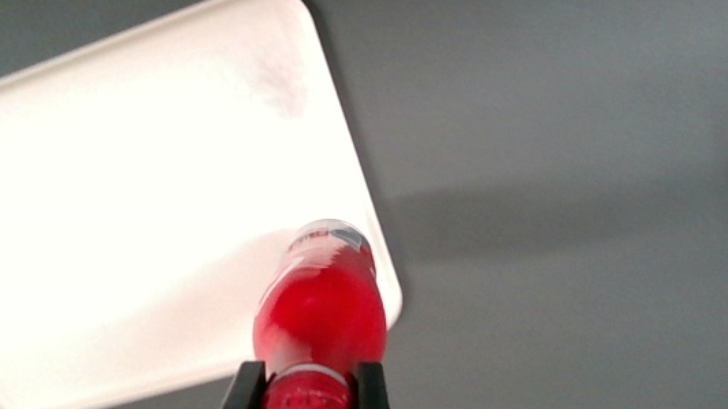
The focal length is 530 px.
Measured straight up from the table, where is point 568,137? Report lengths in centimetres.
0.0cm
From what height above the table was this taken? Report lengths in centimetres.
37.0cm
